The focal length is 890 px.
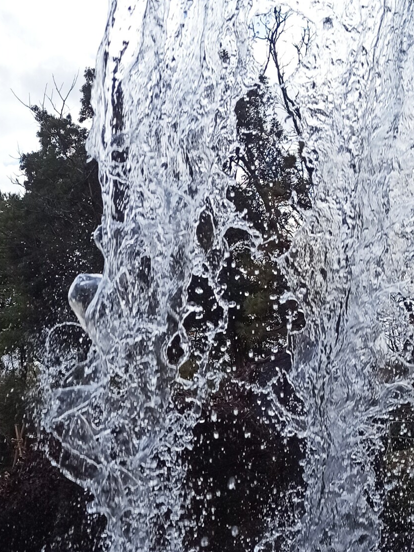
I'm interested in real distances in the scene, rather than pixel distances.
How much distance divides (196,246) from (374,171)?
1.13m

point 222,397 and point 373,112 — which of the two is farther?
point 222,397

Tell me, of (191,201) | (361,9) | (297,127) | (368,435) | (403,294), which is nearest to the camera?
(191,201)

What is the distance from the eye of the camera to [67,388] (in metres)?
6.34

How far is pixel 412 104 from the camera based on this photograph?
218 inches

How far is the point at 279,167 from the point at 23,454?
20.8 feet

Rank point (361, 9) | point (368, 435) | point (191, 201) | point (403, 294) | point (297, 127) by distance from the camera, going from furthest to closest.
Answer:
point (297, 127), point (403, 294), point (368, 435), point (361, 9), point (191, 201)

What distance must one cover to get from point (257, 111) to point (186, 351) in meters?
7.76

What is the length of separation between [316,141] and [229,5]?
620 centimetres

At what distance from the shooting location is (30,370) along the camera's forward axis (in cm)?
1739

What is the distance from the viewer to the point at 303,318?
10.3 metres

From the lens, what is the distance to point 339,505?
607cm

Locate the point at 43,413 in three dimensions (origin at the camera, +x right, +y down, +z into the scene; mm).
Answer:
(-1603, 1341, 8550)

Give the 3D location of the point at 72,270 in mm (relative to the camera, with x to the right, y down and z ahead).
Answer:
(-2599, -103, 17201)

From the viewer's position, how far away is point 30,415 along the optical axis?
1454cm

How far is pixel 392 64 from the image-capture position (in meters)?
5.11

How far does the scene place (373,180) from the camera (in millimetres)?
5342

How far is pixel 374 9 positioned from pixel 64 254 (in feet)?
40.3

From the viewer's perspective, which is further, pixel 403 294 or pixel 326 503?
pixel 403 294

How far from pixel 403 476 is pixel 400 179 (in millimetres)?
5139

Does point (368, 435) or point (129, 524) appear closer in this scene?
point (129, 524)

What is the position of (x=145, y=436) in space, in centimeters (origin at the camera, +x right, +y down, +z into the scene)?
(-42, 108, 595)

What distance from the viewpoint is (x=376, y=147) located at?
522 cm
